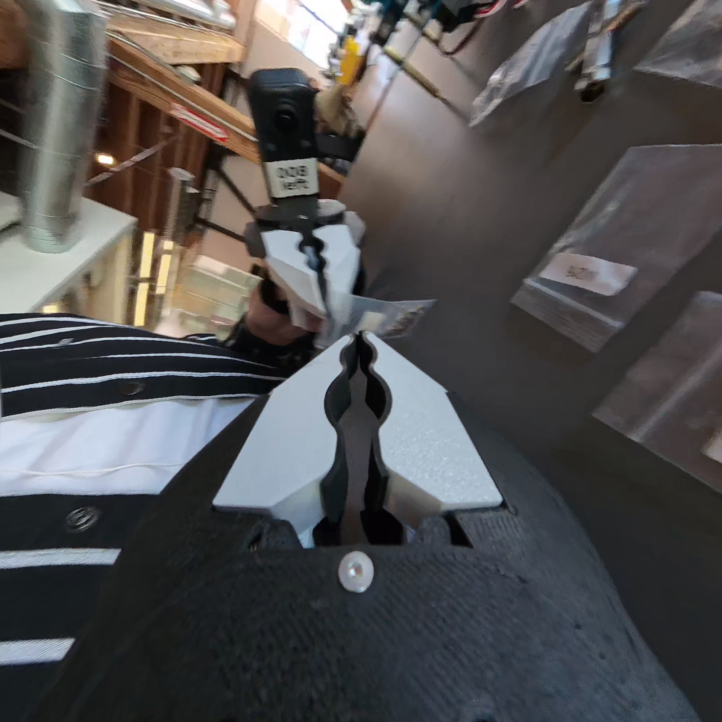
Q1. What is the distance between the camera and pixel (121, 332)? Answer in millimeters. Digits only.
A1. 271

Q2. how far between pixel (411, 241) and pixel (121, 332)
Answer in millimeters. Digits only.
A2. 265

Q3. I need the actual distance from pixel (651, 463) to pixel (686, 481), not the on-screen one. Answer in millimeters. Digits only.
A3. 7

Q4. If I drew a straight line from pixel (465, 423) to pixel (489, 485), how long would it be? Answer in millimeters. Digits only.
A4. 19

